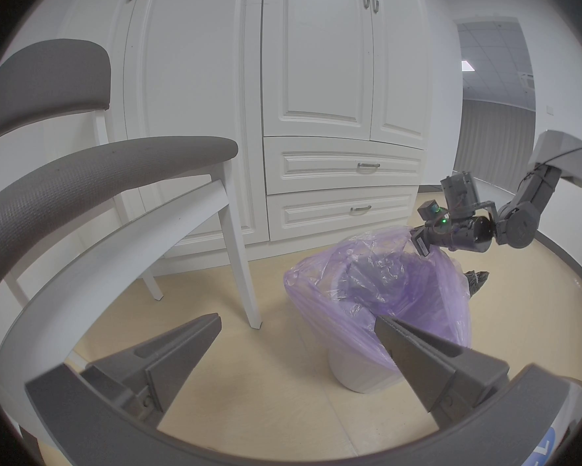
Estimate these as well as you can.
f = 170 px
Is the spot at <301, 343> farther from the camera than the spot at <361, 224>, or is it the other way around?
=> the spot at <361, 224>
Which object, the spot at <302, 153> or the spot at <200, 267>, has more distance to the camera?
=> the spot at <200, 267>
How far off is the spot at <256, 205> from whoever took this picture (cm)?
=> about 56.3 centimeters
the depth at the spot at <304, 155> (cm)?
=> about 52.4 centimeters
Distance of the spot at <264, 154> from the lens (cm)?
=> about 48.7 centimeters
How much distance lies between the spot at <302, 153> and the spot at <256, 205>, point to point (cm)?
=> about 22.7 centimeters
